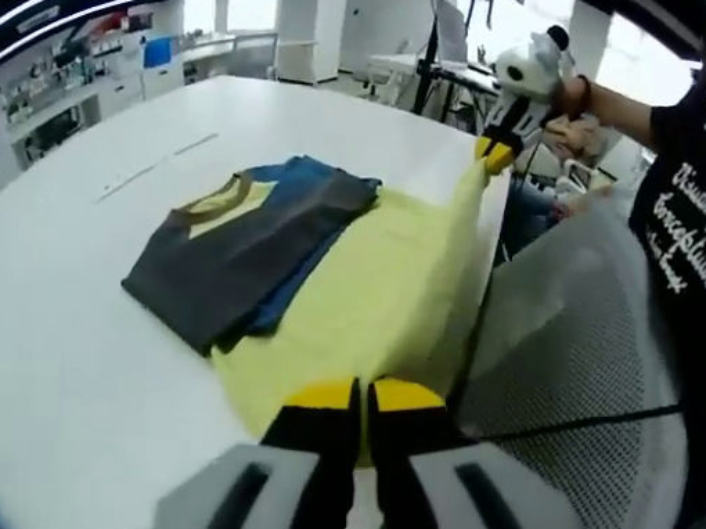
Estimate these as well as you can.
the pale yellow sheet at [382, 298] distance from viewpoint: 29.1 cm.
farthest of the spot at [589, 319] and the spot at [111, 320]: The spot at [111, 320].
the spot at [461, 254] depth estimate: 16.9 cm.
